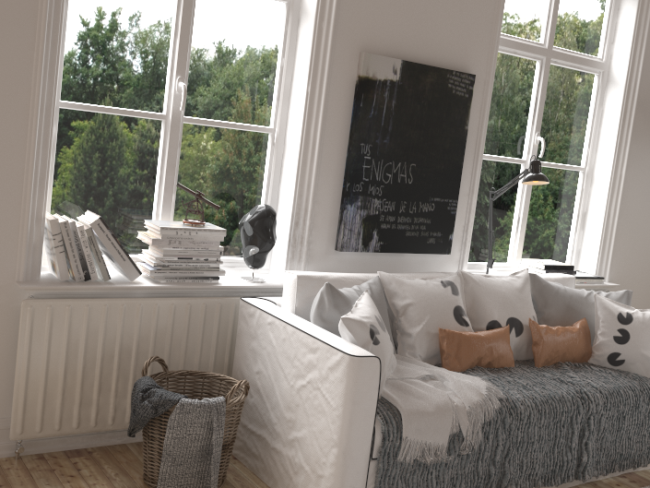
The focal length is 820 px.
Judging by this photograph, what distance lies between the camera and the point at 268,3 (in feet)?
11.9

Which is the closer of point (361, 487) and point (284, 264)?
point (361, 487)

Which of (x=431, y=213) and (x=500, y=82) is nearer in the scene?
(x=431, y=213)

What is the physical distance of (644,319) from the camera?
3734 millimetres

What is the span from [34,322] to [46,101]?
2.64ft

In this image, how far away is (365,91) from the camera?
145 inches

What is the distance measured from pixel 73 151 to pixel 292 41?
1083mm

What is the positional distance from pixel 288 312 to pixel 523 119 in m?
2.11

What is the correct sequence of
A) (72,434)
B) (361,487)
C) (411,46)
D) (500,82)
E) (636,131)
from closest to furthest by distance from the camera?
(361,487), (72,434), (411,46), (500,82), (636,131)

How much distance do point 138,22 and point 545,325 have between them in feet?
7.20

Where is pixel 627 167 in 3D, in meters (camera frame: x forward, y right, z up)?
(4.81, 1.81, 0.46)

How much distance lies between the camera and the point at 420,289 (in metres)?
3.49

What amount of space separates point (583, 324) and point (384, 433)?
1.46 m

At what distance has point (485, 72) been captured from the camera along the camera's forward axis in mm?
4088

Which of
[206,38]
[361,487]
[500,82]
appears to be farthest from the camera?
[500,82]

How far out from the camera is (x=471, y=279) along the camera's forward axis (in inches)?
146

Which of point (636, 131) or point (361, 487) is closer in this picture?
point (361, 487)

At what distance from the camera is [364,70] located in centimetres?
365

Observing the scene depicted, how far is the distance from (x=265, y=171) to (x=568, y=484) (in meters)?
1.90

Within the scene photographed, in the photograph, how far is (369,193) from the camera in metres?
3.79

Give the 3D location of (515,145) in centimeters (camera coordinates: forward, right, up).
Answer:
(458, 108, 56)

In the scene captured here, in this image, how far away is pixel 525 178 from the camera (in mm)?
4089

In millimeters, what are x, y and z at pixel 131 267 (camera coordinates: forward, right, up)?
(3256, -758, -90)
